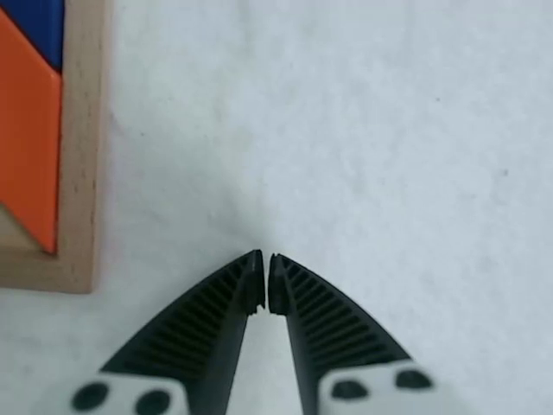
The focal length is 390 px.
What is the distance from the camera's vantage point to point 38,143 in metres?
0.107

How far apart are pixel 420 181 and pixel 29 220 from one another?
0.120 m

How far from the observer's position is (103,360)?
0.130 m

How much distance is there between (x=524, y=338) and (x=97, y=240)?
15.2 centimetres

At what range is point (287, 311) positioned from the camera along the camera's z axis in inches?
4.24

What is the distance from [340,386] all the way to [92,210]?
0.273ft

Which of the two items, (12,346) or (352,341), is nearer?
(352,341)

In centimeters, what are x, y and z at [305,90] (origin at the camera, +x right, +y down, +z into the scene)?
(0.6, -3.7, 12.3)

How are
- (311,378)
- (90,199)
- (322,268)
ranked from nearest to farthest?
(311,378)
(90,199)
(322,268)

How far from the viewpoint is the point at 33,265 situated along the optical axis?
114mm

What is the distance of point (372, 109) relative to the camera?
12.6cm

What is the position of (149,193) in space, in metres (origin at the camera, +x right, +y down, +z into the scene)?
(-0.043, -0.005, 0.123)

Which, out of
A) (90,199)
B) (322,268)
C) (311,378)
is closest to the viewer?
(311,378)

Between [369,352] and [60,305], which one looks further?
[60,305]

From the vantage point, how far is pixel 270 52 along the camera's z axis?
0.120 m

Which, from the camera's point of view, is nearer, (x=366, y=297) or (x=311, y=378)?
(x=311, y=378)

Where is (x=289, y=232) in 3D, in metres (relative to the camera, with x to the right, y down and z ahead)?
(0.001, 0.008, 0.129)

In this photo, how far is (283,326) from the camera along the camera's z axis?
0.441ft

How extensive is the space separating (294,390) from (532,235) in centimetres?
10.1

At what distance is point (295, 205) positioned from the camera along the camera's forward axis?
12.8 cm

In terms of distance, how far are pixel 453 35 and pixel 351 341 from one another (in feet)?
0.329

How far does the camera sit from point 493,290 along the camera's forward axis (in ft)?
0.460

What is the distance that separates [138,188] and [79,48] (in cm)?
4.1
